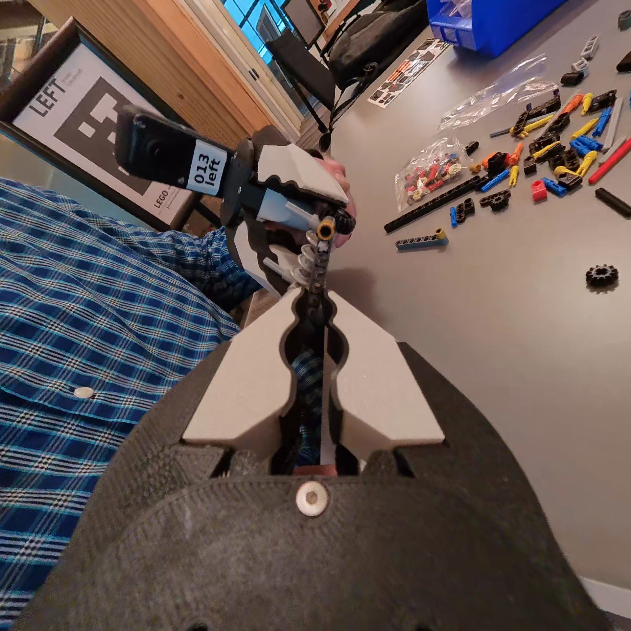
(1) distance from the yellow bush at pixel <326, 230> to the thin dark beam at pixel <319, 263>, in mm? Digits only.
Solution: 18
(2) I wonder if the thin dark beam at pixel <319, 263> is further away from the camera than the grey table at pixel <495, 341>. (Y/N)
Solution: N
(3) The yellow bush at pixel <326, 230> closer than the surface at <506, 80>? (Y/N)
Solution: Y
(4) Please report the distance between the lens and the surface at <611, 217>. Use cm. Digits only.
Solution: 17.1
